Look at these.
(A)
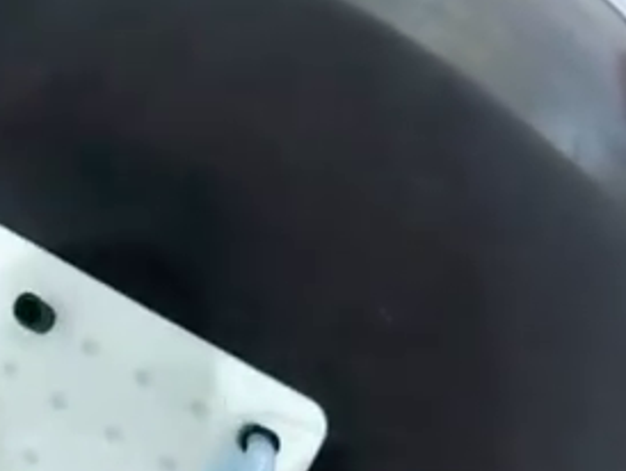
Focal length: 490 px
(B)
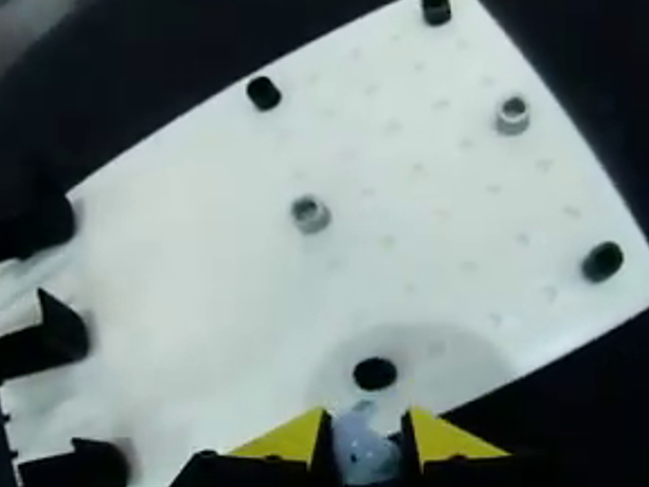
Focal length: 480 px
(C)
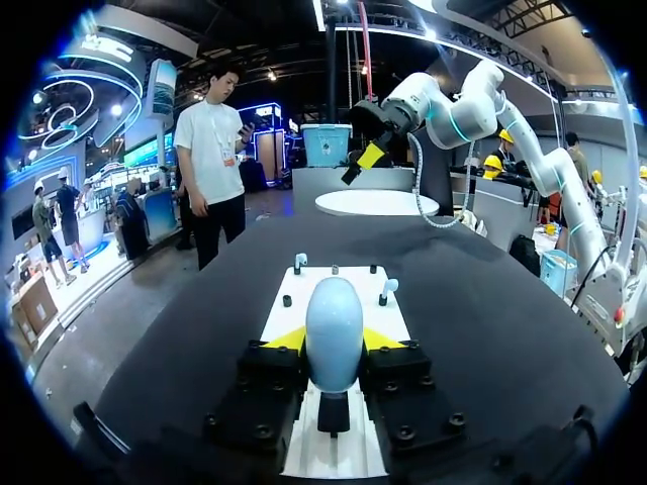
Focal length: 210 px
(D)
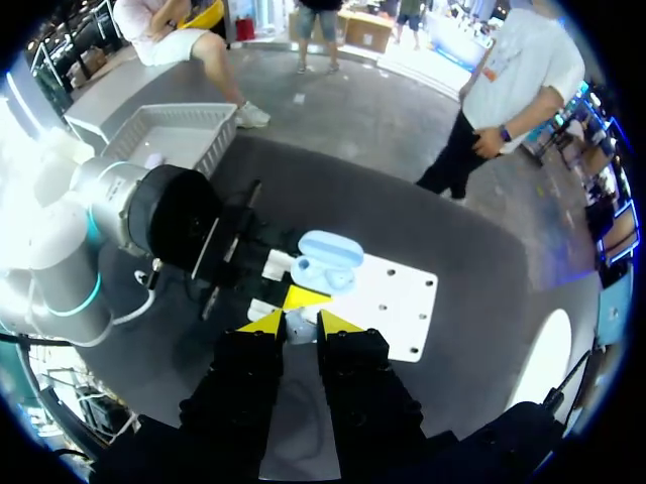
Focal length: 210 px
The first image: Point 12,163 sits 15.2 centimetres from the camera.
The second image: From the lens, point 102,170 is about 21.8 centimetres away.
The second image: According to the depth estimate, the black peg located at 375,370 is 14.3 centimetres from the camera.
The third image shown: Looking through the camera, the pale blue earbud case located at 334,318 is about 8.3 centimetres away.
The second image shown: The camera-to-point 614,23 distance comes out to 15.8 centimetres.
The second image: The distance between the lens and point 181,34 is 23.6 centimetres.
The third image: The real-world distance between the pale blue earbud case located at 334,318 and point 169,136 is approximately 631.6 centimetres.
